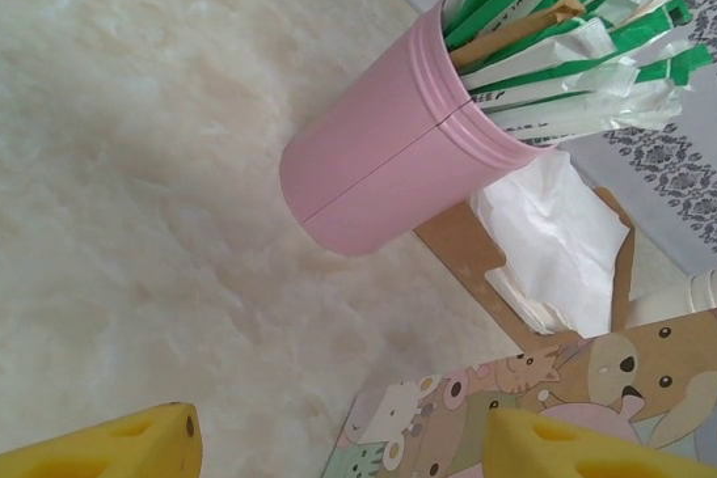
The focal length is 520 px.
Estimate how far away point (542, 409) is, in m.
0.21
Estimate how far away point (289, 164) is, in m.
0.36
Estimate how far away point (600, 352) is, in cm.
20.5
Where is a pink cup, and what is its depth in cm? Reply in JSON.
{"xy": [404, 147], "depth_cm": 27.9}
